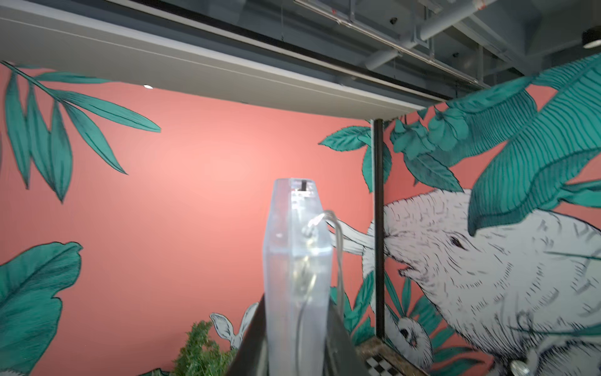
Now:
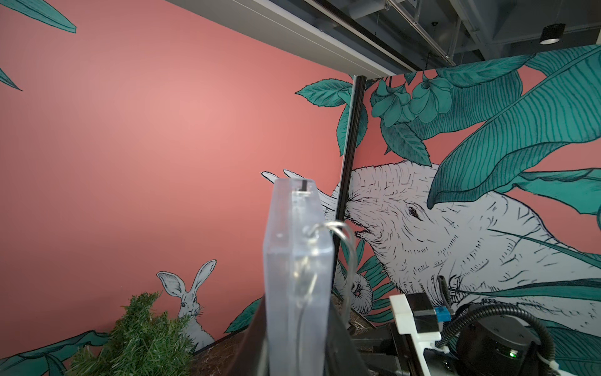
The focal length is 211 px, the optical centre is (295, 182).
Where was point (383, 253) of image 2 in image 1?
[433, 291]
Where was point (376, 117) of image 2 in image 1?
[398, 153]
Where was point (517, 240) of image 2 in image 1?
[585, 261]
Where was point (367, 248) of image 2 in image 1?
[415, 287]
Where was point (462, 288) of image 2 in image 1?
[536, 327]
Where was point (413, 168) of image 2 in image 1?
[444, 196]
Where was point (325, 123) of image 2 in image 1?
[350, 166]
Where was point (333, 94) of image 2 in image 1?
[353, 139]
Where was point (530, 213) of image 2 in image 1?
[589, 229]
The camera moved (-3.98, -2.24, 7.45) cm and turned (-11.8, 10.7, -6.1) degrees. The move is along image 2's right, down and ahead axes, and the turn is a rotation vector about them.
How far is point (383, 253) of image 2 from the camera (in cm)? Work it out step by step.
Match in image 1: (433, 291)
Lens distortion: small, but non-square pixels can throw off triangulation
Estimated depth ≈ 87.5 cm
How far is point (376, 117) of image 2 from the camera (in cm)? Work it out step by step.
Match in image 1: (398, 153)
Lens distortion: small
Without the rotation = (398, 153) rotated by (11.8, -10.7, 6.1) degrees = (361, 120)
Shift in x = 361 − 376 = -15 px
Pixels from centre = 361 − 295 = 66 px
Depth = (focal length × move right − pixels from centre × move ahead) / shift = (211 × (-3.98) − 66 × 7.45) / (-15) = (-839.78 − 491.7) / (-15) = -1331.48 / (-15) = 88.8 cm
